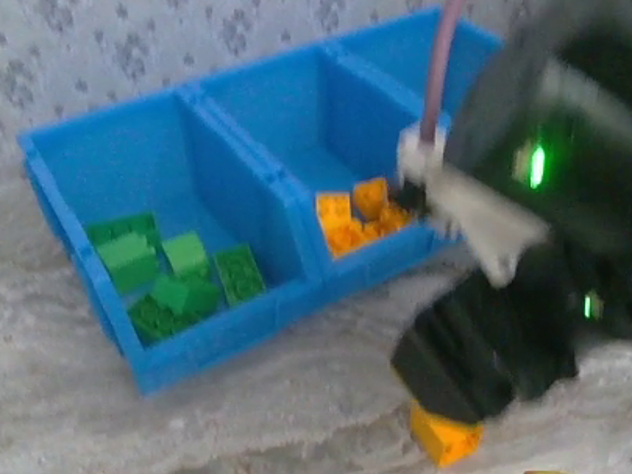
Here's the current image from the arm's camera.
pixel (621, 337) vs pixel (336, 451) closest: Pixel (621, 337).
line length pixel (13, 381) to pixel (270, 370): 200mm.
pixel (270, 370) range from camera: 468mm.
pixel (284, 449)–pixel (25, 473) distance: 179mm.
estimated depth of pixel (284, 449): 419mm.
